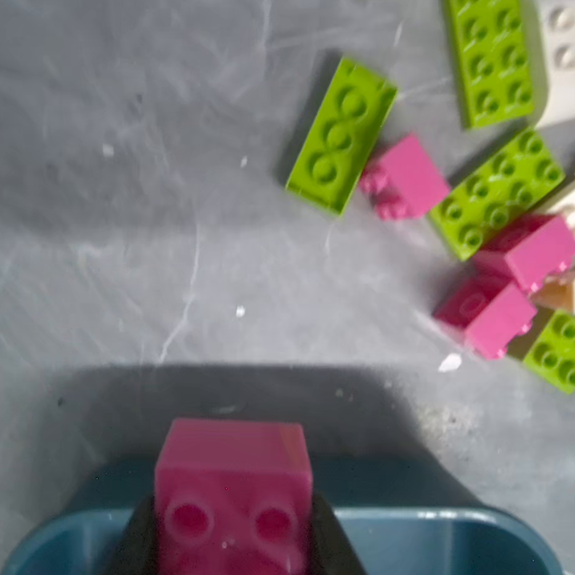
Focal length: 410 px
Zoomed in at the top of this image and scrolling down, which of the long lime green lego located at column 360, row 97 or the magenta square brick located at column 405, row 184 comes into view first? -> the long lime green lego
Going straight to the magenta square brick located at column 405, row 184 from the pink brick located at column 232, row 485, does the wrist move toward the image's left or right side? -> right
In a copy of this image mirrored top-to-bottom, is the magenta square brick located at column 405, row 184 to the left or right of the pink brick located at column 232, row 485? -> right
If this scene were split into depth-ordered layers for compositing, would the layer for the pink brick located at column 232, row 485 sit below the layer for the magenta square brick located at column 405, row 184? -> no
